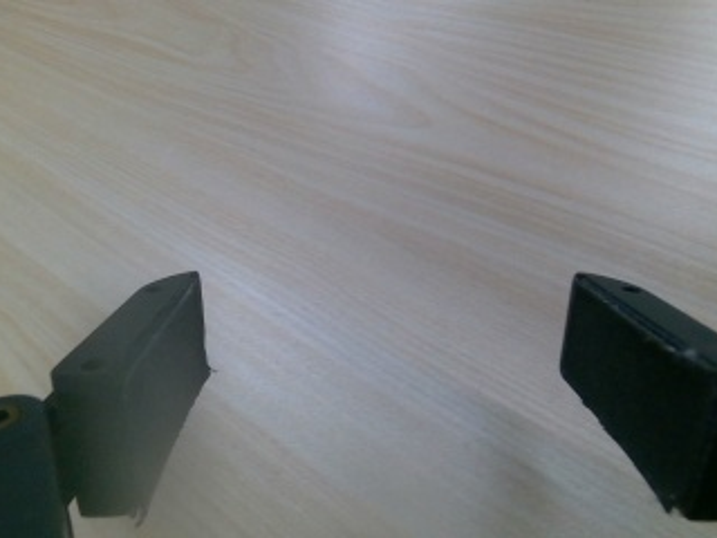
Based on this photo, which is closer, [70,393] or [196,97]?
[70,393]

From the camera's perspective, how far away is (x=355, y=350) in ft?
0.49

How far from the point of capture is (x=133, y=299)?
86 millimetres

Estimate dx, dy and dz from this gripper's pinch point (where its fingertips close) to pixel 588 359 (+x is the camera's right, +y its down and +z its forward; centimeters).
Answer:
(3.8, 1.1, -2.0)

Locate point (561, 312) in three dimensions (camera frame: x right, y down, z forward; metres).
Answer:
(0.061, 0.013, 0.150)

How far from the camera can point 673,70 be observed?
20.3 cm

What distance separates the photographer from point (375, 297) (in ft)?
0.52

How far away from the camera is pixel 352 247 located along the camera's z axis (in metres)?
0.17

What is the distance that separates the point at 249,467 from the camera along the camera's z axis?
131mm

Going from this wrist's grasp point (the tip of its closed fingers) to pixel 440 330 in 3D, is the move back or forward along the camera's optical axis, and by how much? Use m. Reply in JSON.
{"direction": "forward", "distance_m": 0.037}

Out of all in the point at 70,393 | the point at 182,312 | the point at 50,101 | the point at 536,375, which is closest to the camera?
the point at 70,393

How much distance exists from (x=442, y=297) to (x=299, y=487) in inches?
2.78

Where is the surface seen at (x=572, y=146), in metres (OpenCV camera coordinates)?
(0.080, -0.046, 0.186)

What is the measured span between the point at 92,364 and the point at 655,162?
18.9 cm

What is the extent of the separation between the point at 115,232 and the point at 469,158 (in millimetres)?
138

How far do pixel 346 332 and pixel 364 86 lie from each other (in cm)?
11.9

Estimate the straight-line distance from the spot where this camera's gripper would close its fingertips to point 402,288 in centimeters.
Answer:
4.7

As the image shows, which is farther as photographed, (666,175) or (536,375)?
(666,175)

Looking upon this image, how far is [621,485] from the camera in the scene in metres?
0.12

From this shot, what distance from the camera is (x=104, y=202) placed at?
191 millimetres

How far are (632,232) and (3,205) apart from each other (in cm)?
24.0

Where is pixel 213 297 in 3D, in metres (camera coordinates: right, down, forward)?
(-0.049, 0.010, 0.163)

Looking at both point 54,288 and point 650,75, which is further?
point 650,75

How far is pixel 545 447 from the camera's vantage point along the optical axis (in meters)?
0.13

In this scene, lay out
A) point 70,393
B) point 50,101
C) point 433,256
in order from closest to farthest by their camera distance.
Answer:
1. point 70,393
2. point 433,256
3. point 50,101

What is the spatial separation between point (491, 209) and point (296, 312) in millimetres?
77

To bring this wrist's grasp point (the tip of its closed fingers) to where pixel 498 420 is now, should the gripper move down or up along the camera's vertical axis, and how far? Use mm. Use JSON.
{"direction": "down", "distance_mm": 35}
